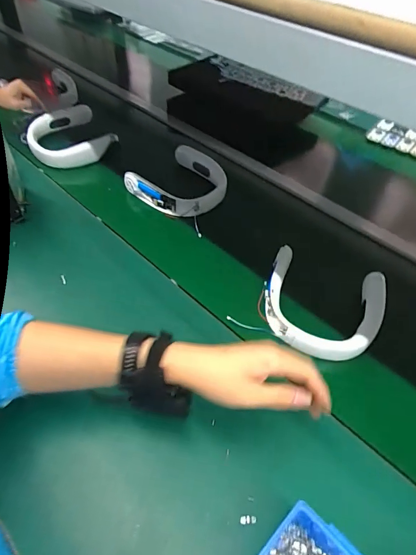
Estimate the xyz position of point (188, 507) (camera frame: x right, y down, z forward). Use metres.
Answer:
(-0.024, 0.283, 0.449)

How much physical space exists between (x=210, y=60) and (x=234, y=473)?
4.002 feet

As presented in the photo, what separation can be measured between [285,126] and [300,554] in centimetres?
115.3

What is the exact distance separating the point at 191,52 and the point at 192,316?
1.26 meters

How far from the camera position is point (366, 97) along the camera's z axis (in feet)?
0.93

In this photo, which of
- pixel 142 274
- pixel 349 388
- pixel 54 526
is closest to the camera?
pixel 54 526

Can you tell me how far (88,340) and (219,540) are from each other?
0.911 ft

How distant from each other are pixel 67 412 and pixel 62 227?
41.4cm

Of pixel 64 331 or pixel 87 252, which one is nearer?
pixel 64 331

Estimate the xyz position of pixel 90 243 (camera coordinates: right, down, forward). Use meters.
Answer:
(-0.240, -0.070, 0.745)

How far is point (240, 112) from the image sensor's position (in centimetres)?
123.8

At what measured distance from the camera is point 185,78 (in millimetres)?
1211

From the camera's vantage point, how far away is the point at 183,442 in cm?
50.0

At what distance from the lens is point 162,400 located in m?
0.44

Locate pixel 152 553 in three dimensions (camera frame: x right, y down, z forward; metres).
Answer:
(-0.063, 0.312, 0.414)

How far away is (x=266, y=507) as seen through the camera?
1.474ft

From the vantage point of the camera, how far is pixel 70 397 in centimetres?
52.8

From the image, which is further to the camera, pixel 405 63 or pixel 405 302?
pixel 405 302

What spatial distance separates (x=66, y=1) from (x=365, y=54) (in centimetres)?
215.4

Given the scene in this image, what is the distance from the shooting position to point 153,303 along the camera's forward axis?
25.73 inches

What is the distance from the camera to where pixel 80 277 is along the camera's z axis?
68.5cm

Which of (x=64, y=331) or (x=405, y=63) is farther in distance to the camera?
(x=64, y=331)

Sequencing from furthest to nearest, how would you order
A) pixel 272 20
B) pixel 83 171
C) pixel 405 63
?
pixel 83 171, pixel 272 20, pixel 405 63
